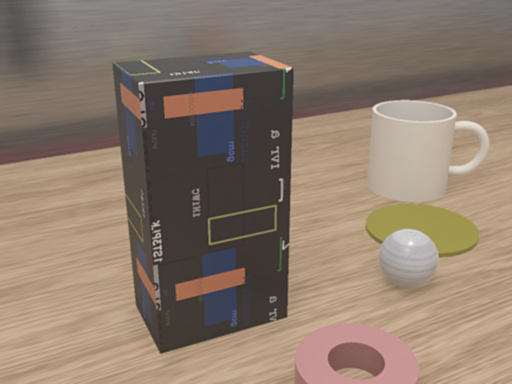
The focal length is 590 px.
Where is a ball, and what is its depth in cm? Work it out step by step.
Position in the image: (408, 258)
Edge pixels: (378, 258), (438, 258)
Apparent size = 438 − 378 = 60 px
Physical size ≈ 4.1 cm
Distance = focal length × physical size / apparent size = 590 × 4.1 / 60 = 40.3 cm
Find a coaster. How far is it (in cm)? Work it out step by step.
Position in the image: (428, 221)
Edge pixels: (368, 216), (478, 240)
Apparent size = √((478 − 368)² + (240 − 216)²) = 113 px
Physical size ≈ 9.6 cm
Distance = focal length × physical size / apparent size = 590 × 9.6 / 113 = 50.1 cm
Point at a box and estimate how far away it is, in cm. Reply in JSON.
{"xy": [206, 191], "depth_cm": 33.5}
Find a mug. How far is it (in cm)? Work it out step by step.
Position in the image: (417, 150)
Edge pixels: (369, 147), (486, 157)
Apparent size = √((486 − 369)² + (157 − 147)²) = 117 px
Physical size ≈ 11.6 cm
Distance = focal length × physical size / apparent size = 590 × 11.6 / 117 = 58.5 cm
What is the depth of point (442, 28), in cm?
100.1
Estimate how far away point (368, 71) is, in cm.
95.9
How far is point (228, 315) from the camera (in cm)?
37.5
